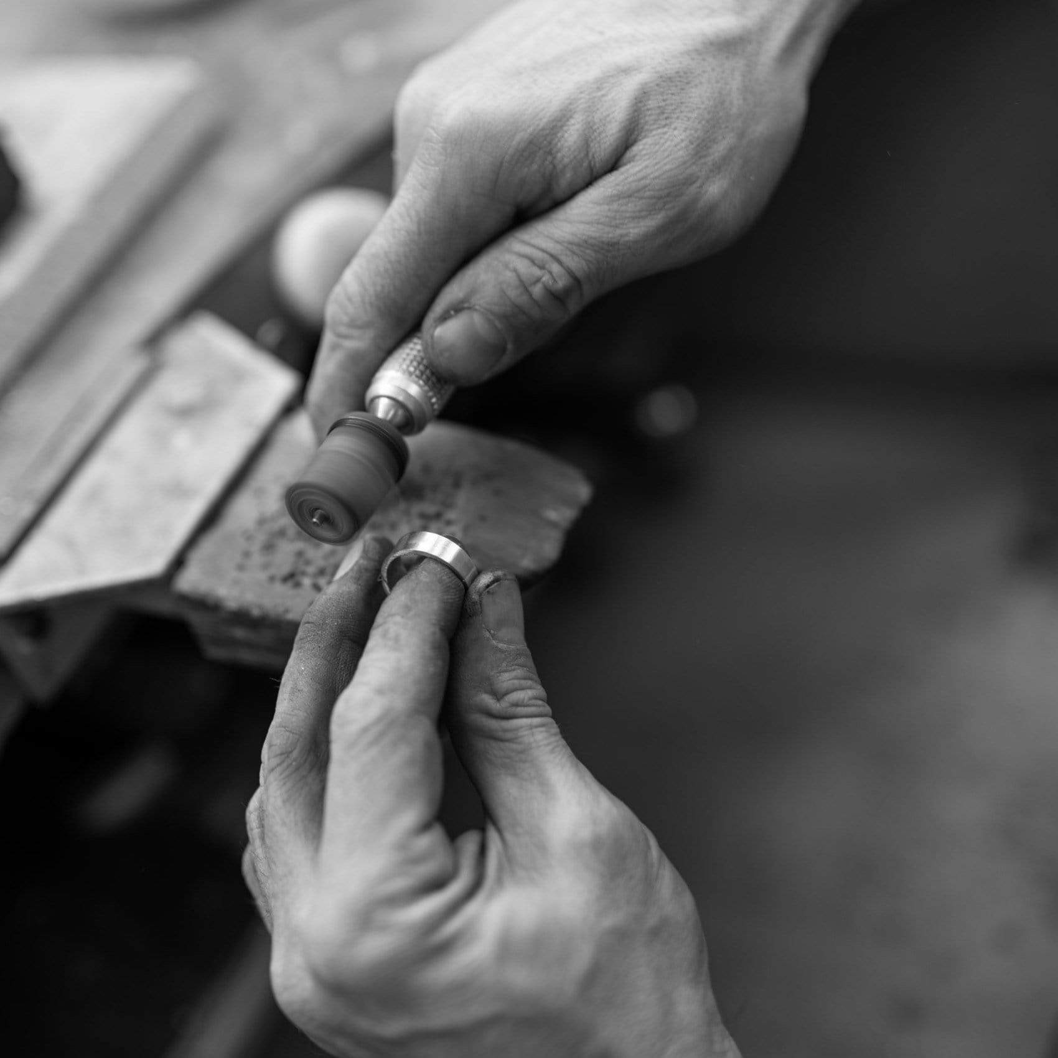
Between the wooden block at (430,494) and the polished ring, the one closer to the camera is the polished ring.
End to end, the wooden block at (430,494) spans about 11.0 cm.
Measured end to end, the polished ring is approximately 2.0 cm.
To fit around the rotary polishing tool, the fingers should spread 2.0 cm.
